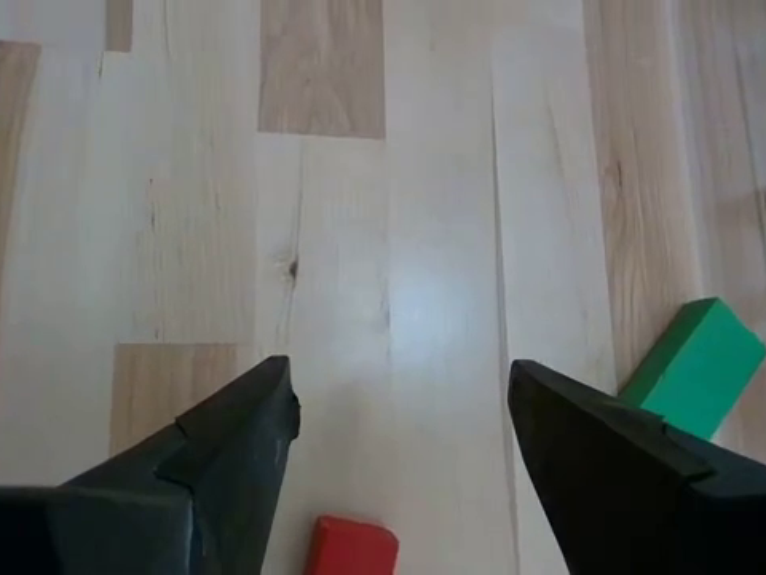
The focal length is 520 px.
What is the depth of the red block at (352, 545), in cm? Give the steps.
Actual size: about 2.7 cm
Edge pixels: (310, 545), (398, 545)
Size in pixels = 398 - 310 = 88 px
Depth = focal length * actual size / size in pixels = 520 * 2.7 / 88 = 16.0 cm
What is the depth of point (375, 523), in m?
0.169
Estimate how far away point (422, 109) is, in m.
0.195
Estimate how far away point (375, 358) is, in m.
0.177
